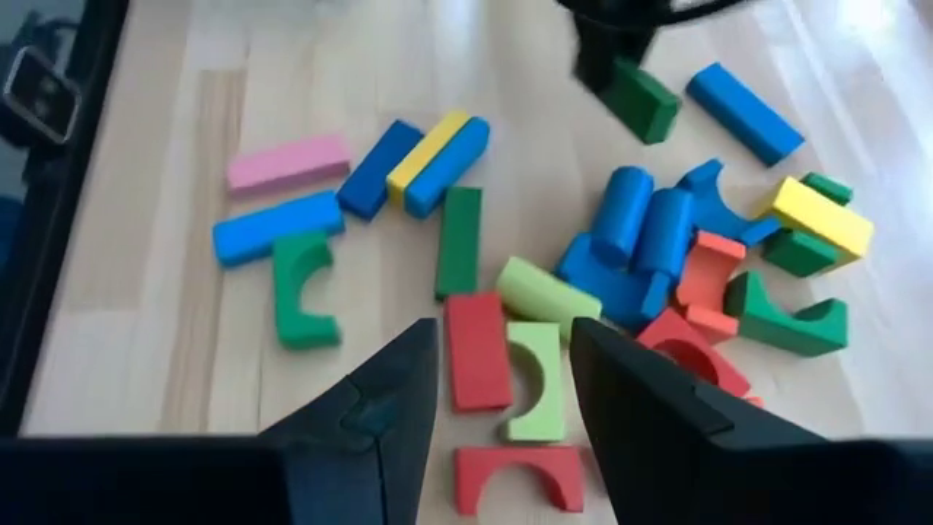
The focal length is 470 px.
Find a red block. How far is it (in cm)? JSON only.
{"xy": [481, 371], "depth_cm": 24.4}
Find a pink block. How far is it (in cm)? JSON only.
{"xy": [312, 159], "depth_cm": 30.9}
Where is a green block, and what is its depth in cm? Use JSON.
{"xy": [808, 333], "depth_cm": 26.8}
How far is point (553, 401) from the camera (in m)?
0.24
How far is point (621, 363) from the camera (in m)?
0.08
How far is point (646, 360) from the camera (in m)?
0.08
